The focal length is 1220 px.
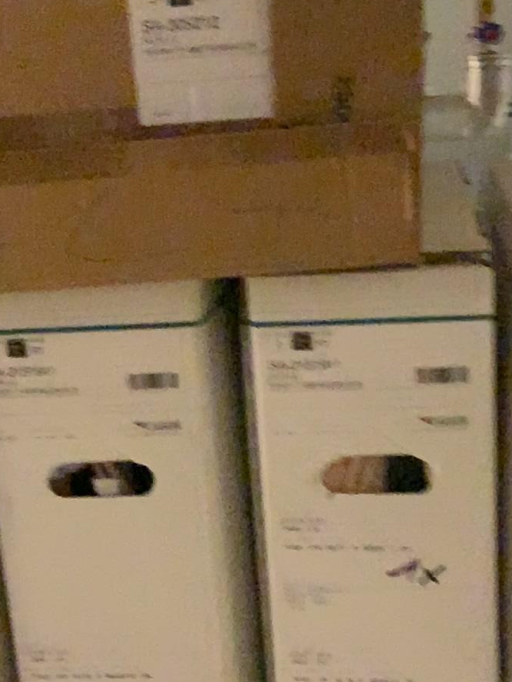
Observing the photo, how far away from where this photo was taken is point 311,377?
1.00m

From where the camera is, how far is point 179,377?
1.01m

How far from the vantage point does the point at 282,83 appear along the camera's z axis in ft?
2.85

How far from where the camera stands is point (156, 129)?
892 mm

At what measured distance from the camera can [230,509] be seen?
1.05 metres

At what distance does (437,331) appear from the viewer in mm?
975

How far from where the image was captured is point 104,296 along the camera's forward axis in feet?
3.19

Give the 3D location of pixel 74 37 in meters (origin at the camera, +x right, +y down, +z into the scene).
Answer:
(-0.13, -0.22, 0.88)

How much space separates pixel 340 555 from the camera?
1.04 metres

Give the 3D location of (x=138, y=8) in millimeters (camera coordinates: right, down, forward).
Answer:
(-83, -234, 876)

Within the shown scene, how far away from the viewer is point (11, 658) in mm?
1112
